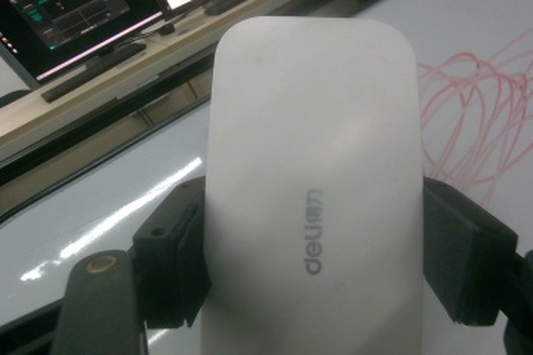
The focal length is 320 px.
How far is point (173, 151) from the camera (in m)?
0.146
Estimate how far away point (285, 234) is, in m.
0.086
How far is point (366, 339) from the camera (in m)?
0.084
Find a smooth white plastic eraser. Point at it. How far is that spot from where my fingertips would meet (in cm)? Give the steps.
Where the fingertips would meet: at (306, 199), depth: about 11.4 cm
Smooth white plastic eraser: at (314, 234), depth: about 8.6 cm
Forward = object depth - fingertip depth = 8.6 - 11.4 = -2.8 cm
Right of the fingertips: about 0.0 cm
Down from the fingertips: about 0.8 cm
Total distance = sqrt(forward^2 + right^2 + down^2) = sqrt((-2.8)^2 + 0.0^2 + 0.8^2) = 2.9 cm
